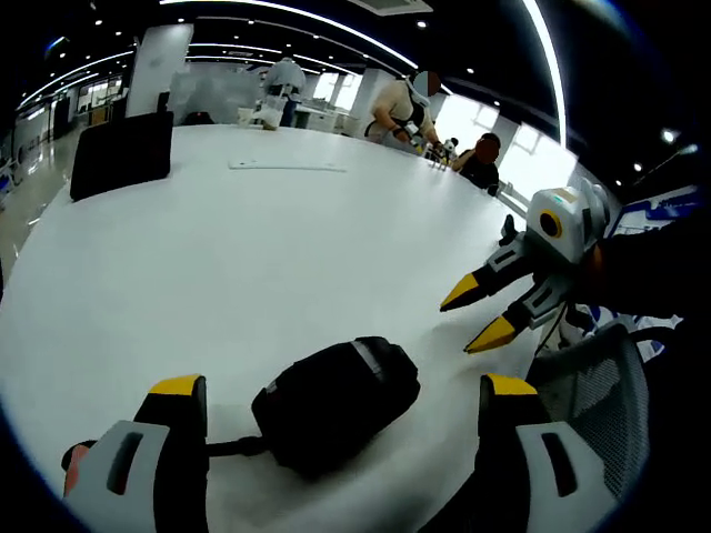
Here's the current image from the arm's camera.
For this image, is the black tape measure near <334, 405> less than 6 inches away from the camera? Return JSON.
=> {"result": true}
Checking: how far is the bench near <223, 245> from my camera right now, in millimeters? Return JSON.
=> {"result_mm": 240}
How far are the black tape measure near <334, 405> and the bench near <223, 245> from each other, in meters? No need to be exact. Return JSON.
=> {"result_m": 0.23}
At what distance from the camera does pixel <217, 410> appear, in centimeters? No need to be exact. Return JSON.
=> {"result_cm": 12}
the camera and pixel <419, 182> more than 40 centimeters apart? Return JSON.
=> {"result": true}
